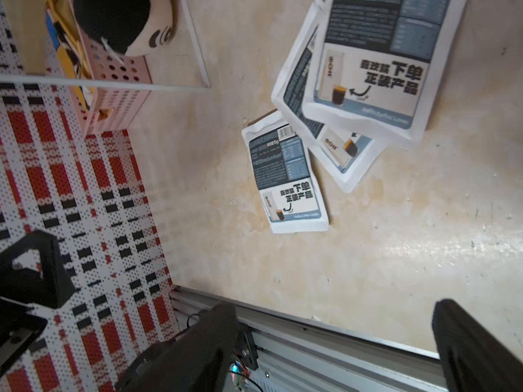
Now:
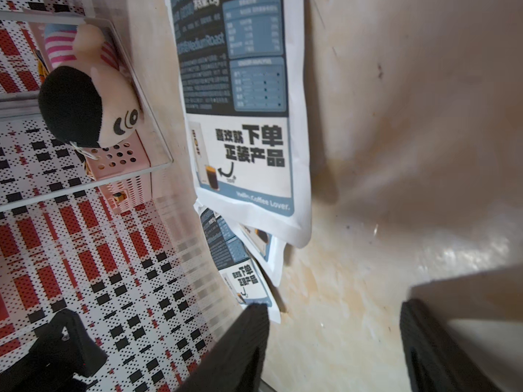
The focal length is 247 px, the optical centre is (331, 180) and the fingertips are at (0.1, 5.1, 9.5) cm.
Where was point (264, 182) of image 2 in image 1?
[394, 103]
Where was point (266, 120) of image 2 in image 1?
[414, 62]
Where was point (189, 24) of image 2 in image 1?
out of view
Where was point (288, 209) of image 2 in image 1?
[407, 124]
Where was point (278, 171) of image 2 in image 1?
[409, 97]
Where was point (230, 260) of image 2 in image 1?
[284, 179]
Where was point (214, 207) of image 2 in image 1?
[324, 120]
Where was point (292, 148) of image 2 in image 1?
[425, 84]
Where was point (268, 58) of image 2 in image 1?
[430, 23]
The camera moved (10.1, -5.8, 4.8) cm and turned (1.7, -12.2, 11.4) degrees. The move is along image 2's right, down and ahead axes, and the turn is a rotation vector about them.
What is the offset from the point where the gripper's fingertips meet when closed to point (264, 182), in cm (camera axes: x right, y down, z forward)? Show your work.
Same point in image 1: (394, 103)
Lens distortion: small
Corrected for the turn = (394, 103) rotated by (-1.7, 12.2, -11.4) degrees = (435, 89)
Shift in x = 435 − 264 = 171 px
Pixels from centre = 435 − 331 = 104 px
Depth = (focal length × move right − pixels from centre × move ahead) ÷ shift = (247 × 10.1 − 104 × 4.8) ÷ 171 = (2494.7 − 499.2) ÷ 171 = 1995.5 ÷ 171 = 11.7 cm
Right of the camera = (x − centre x) × depth ÷ focal length = (264 − 331) × 11.7 ÷ 247 = -3.2 cm
Down from the camera = (y − centre y) × depth ÷ focal length = (182 − 180) × 11.7 ÷ 247 = 0.1 cm
From the fingertips = (right, down, depth) − fingertips = (-3.2, 0.1, 11.7) − (0.1, 5.1, 9.5) = (-3.3, -5.0, 2.2) cm
Is that point where the fingertips would close? no
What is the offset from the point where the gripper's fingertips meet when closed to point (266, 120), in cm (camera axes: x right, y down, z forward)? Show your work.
Same point in image 1: (414, 62)
Lens distortion: small
Corrected for the turn = (414, 62) rotated by (-1.7, 12.2, -11.4) degrees = (448, 40)
Shift in x = 448 − 266 = 182 px
Pixels from centre = 448 − 331 = 117 px
Depth = (focal length × move right − pixels from centre × move ahead) ÷ shift = (247 × 10.1 − 117 × 4.8) ÷ 182 = (2494.7 − 561.6) ÷ 182 = 1933.1 ÷ 182 = 10.6 cm
Right of the camera ≈ -2.8 cm
Down from the camera ≈ -2.4 cm
From the fingertips = (right, down, depth) − fingertips = (-2.8, -2.4, 10.6) − (0.1, 5.1, 9.5) = (-2.9, -7.5, 1.1) cm
Is that point where the fingertips would close? no
